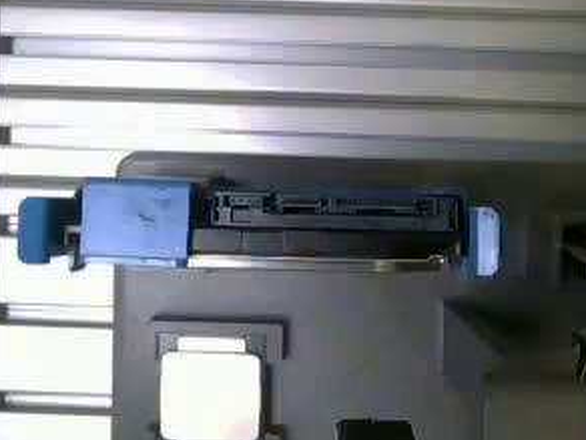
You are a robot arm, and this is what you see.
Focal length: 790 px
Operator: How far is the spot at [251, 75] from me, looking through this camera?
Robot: 34.9 centimetres
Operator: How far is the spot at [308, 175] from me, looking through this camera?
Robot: 34.7 centimetres
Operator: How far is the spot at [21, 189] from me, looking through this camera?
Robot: 35.7 centimetres
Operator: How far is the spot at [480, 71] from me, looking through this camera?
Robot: 34.5 centimetres
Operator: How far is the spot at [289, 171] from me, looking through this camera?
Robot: 34.8 centimetres
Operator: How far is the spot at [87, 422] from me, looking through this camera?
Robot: 35.9 centimetres
